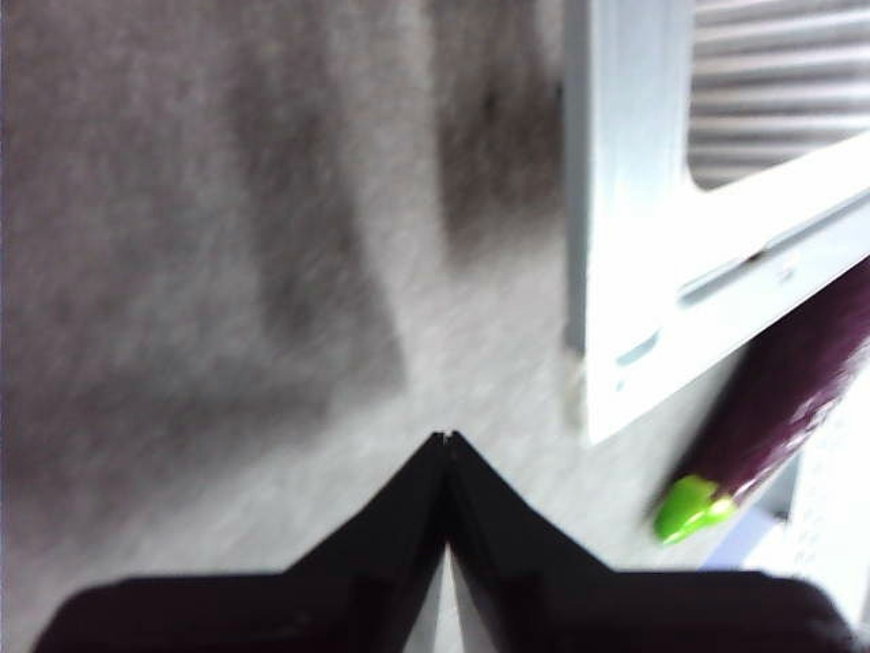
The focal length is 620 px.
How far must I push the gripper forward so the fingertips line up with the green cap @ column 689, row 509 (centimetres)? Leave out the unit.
10.9
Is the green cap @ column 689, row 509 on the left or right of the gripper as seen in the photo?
right
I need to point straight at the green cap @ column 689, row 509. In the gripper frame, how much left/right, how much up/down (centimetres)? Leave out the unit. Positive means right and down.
[10.0, 8.9]
